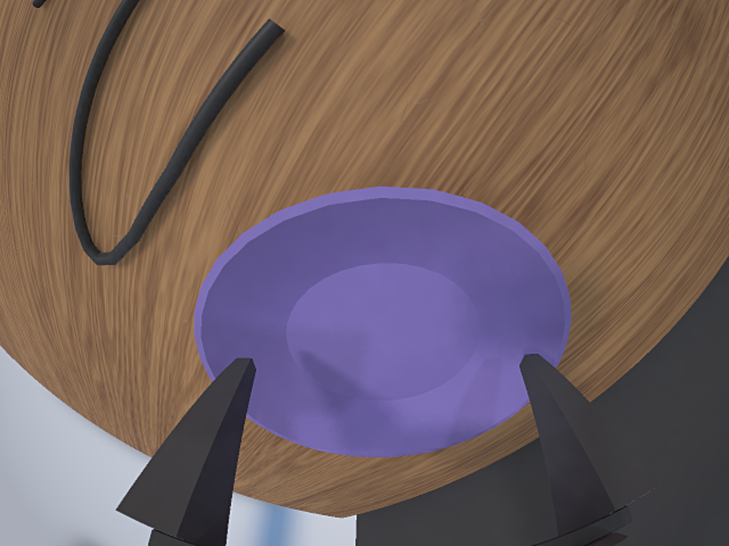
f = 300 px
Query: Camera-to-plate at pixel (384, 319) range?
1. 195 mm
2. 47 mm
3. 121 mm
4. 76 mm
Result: 3. 121 mm
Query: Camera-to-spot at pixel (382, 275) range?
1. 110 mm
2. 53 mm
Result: 1. 110 mm
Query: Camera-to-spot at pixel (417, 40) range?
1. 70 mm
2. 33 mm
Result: 1. 70 mm
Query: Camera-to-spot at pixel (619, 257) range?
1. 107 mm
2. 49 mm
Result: 1. 107 mm
